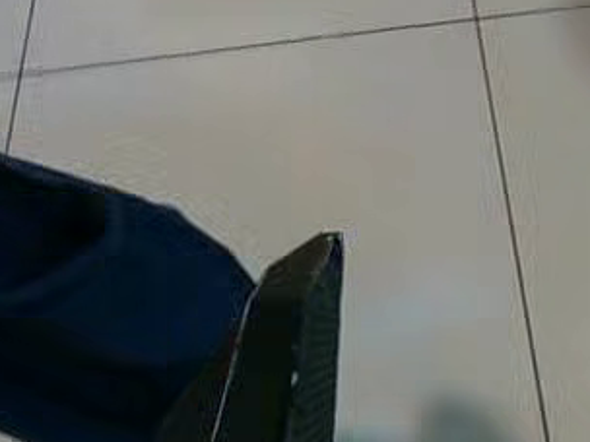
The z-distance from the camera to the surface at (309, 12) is 98 centimeters.
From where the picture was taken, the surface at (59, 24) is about 107 centimeters away.
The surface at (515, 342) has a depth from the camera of 77 centimeters.
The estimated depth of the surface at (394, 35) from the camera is 94 centimeters.
